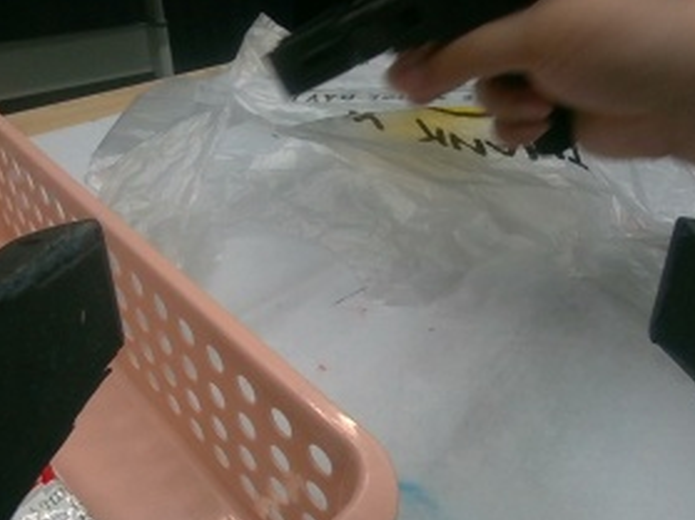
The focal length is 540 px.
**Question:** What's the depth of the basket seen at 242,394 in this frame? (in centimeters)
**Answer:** roughly 15.1 centimeters

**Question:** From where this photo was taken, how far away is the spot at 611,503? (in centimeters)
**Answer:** roughly 19.8 centimeters

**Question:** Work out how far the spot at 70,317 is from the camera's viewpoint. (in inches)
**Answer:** roughly 2.9 inches

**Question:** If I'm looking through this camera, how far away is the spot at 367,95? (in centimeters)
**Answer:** roughly 47.7 centimeters

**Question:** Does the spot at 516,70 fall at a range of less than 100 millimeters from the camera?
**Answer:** no

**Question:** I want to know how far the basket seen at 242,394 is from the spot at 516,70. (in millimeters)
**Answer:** roughly 173 millimeters

